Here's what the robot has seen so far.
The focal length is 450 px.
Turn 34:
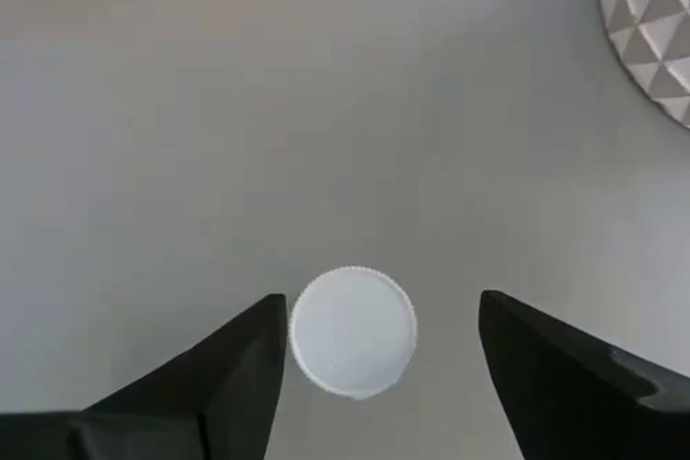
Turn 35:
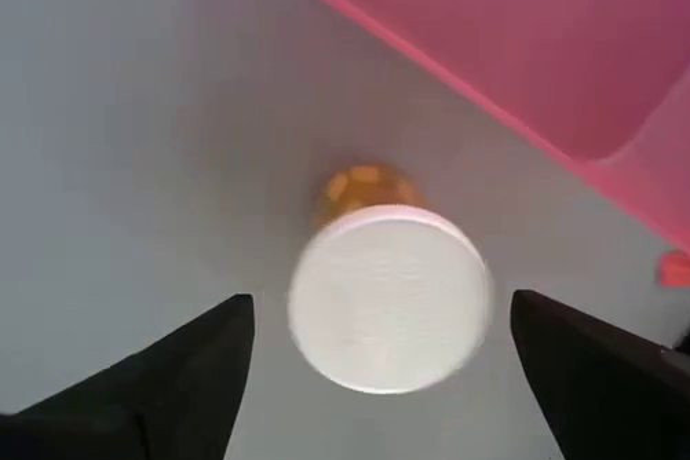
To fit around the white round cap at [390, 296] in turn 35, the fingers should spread 4 cm.
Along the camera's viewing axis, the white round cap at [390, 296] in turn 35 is 9 cm out.
